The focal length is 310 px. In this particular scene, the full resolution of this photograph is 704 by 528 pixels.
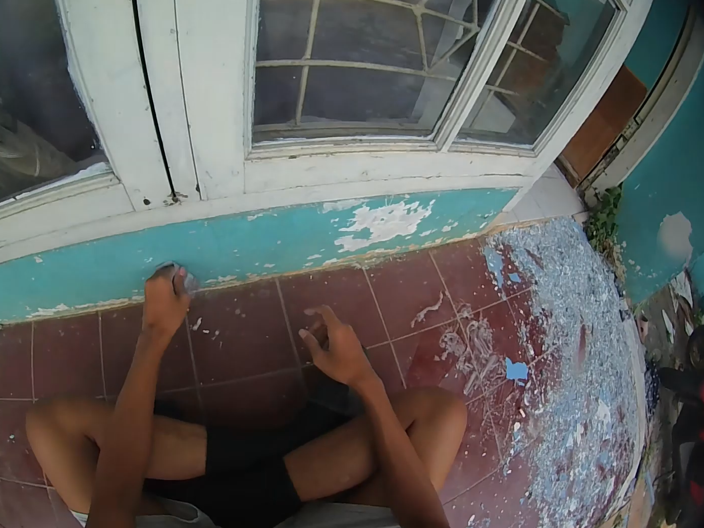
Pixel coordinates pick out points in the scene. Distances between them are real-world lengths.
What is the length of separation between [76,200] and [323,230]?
39.7 cm

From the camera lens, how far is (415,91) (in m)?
0.544

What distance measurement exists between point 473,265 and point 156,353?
77.2cm

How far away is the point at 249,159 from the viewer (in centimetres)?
33.5

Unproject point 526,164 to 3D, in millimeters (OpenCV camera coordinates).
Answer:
(394, -210, 577)

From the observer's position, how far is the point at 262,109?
1.502 feet

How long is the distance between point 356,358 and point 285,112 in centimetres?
41.8

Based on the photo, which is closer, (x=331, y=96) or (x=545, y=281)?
(x=331, y=96)

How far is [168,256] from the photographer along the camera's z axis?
441 mm

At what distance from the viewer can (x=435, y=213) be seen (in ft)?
2.054

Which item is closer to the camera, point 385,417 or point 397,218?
point 385,417

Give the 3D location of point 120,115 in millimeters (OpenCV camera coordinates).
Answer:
(-213, -146, 208)

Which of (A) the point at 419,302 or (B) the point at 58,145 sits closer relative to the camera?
(B) the point at 58,145

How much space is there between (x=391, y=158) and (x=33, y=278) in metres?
0.626

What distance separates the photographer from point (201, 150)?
11.53 inches

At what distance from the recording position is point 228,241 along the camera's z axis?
46.5 cm

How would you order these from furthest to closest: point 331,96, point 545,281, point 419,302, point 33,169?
point 545,281
point 419,302
point 331,96
point 33,169

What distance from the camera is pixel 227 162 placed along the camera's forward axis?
324 mm

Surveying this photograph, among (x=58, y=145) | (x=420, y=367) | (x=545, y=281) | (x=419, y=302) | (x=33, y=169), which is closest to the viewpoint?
(x=33, y=169)

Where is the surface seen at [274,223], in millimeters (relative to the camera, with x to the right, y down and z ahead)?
(-119, -63, 467)

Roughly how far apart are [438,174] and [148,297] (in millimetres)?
507

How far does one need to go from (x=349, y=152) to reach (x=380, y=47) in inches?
59.88

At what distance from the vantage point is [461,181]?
0.548 metres
